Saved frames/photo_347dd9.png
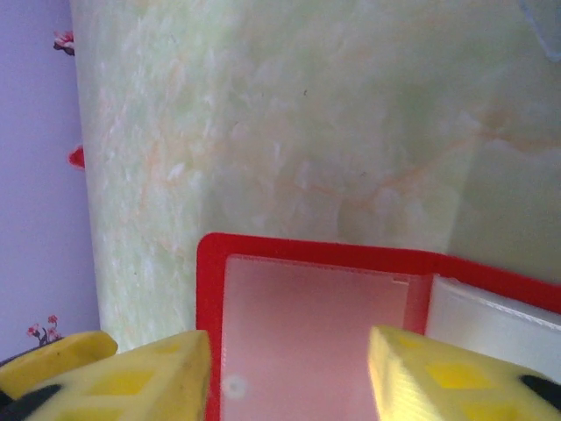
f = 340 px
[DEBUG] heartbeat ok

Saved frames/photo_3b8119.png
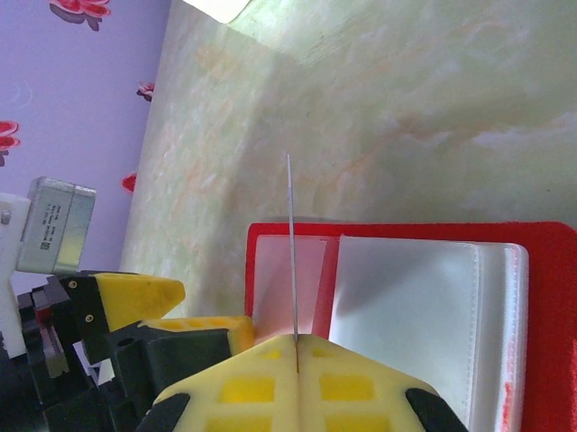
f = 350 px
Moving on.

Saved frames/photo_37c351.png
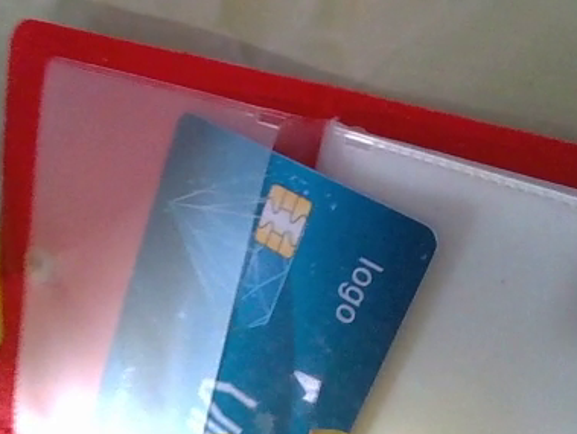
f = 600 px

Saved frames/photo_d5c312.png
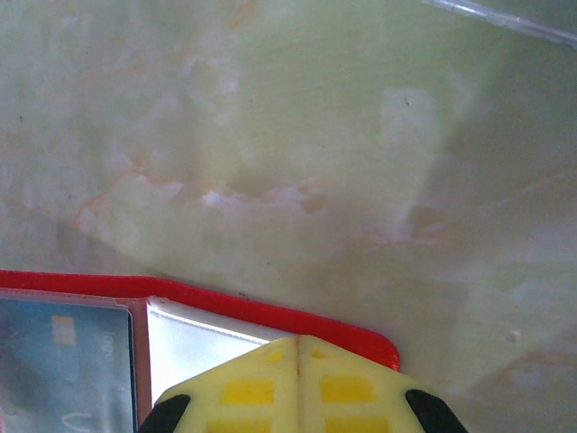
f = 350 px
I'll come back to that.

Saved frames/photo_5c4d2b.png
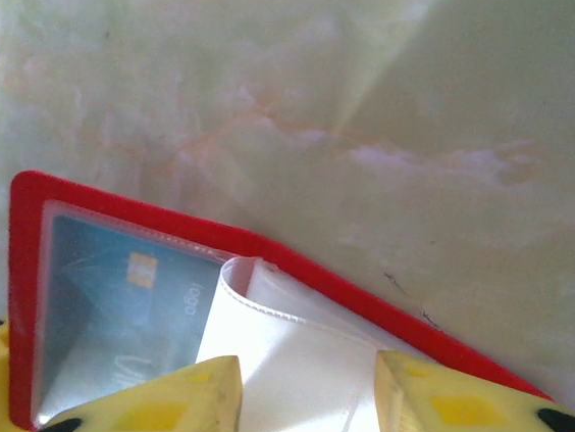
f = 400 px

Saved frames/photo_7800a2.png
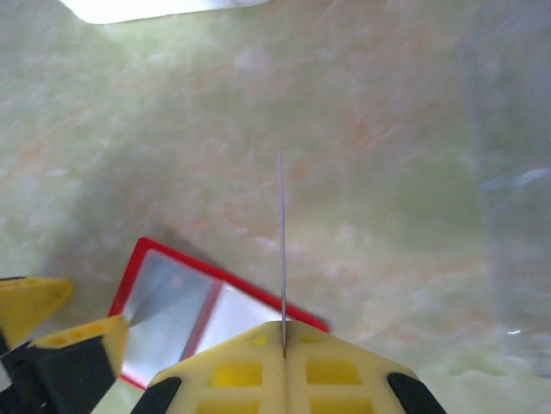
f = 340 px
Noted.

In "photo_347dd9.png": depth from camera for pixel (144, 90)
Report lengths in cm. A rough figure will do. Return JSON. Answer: {"result_cm": 27}
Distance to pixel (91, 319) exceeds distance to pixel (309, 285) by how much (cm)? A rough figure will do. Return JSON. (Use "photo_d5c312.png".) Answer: {"result_cm": 2}
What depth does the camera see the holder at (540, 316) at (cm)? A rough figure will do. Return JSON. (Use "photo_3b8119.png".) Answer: {"result_cm": 9}
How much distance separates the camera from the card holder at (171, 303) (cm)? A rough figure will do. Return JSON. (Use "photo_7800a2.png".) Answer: {"result_cm": 26}
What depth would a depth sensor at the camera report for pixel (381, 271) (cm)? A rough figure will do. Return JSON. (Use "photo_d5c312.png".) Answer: {"result_cm": 9}
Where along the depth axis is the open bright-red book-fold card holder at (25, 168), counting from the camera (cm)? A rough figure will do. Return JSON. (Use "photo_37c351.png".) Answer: {"result_cm": 14}
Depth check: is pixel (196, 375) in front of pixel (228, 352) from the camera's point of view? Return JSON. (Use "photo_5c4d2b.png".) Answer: {"result": true}
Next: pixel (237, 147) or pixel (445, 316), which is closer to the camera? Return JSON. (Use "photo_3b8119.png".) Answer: {"result": "pixel (445, 316)"}
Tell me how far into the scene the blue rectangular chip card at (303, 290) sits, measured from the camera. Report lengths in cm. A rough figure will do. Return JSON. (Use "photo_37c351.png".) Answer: {"result_cm": 11}
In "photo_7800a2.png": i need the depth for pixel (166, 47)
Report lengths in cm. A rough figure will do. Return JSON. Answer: {"result_cm": 31}
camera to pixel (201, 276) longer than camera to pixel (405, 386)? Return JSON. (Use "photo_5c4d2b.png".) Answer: {"result": true}
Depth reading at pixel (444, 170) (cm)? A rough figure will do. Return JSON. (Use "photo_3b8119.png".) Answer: {"result_cm": 13}
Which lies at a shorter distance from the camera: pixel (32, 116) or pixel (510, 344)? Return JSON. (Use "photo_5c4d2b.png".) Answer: {"result": "pixel (510, 344)"}
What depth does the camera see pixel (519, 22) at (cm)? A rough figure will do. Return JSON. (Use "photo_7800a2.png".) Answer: {"result_cm": 21}
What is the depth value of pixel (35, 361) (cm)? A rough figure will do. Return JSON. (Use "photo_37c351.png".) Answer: {"result_cm": 15}
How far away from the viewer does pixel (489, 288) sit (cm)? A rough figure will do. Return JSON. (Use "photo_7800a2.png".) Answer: {"result_cm": 20}
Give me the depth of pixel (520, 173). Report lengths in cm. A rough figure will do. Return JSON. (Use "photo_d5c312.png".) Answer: {"result_cm": 7}
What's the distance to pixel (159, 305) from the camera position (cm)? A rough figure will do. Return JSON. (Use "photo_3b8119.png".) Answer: {"result_cm": 26}
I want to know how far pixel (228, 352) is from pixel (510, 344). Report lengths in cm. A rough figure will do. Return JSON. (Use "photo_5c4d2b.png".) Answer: {"result_cm": 7}
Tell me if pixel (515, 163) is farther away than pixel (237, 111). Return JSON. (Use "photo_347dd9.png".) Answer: {"result": false}
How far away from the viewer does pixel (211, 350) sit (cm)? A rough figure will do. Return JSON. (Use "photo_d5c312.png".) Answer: {"result_cm": 11}
